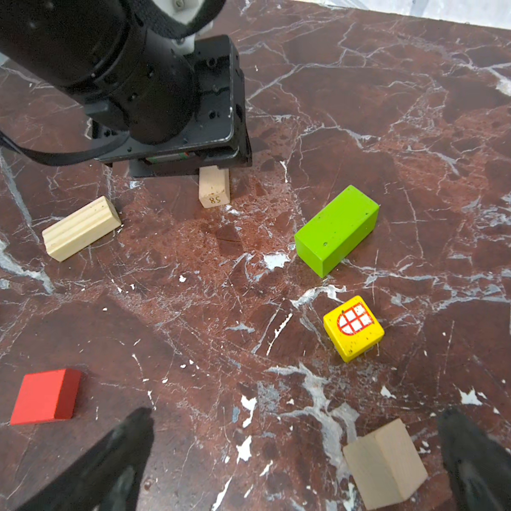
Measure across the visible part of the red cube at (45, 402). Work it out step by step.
Actual size ≈ 3.1 cm
Endpoints: (42, 372), (48, 421)
Size in the image = √((48 − 42)² + (421 − 372)²) = 49 px
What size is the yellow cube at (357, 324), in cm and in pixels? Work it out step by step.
Actual size ≈ 3.1 cm
Endpoints: (332, 341), (373, 315)
Size in the image = √((373 − 332)² + (341 − 315)²) = 49 px
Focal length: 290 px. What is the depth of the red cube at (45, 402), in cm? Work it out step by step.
Depth = focal length × actual size ÷ size in the image = 290 × 3.1 ÷ 49 = 18.3 cm
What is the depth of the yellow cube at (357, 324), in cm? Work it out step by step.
Depth = focal length × actual size ÷ size in the image = 290 × 3.1 ÷ 49 = 18.3 cm
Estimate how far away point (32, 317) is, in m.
0.238
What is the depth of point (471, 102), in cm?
29.2
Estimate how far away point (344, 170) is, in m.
0.271
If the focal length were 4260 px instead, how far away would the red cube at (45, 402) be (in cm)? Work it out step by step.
Depth = focal length × actual size ÷ size in the image = 4260 × 3.1 ÷ 49 = 269.5 cm
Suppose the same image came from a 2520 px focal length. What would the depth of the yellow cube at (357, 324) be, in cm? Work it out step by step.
Depth = focal length × actual size ÷ size in the image = 2520 × 3.1 ÷ 49 = 159.4 cm
